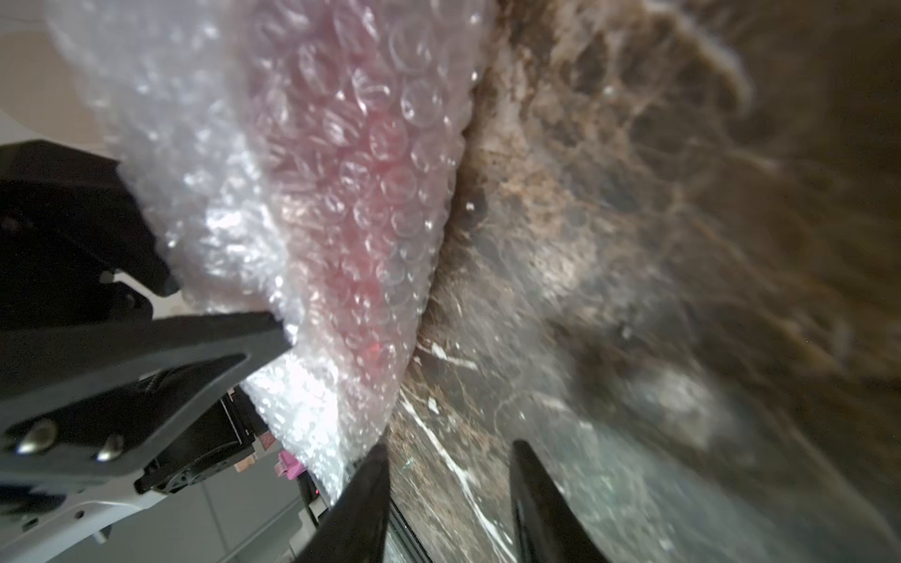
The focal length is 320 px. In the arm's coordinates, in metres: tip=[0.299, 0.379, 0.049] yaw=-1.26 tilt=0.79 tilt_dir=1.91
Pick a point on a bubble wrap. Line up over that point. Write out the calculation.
Bubble wrap: pixel (286, 116)
Where the gripper would land: (517, 394)
Error right in the image ≈ -0.033 m
Error up in the image ≈ 0.086 m
Image right, in the arm's axes = (cos(yaw), sin(yaw)) = (cos(-1.26), sin(-1.26)) = (0.306, -0.952)
Image up, in the arm's axes = (-sin(yaw), cos(yaw)) = (0.952, 0.306)
Move = error right × image right + error up × image up = -0.033 × (0.306, -0.952) + 0.086 × (0.952, 0.306) = (0.072, 0.058) m
Goal = tip + move = (0.299, 0.379) + (0.072, 0.058) = (0.371, 0.437) m
Distance to move = √(0.072² + 0.058²) = 0.092 m
Lined up already (within 0.02 m)? 0.092 ≥ 0.02, so no
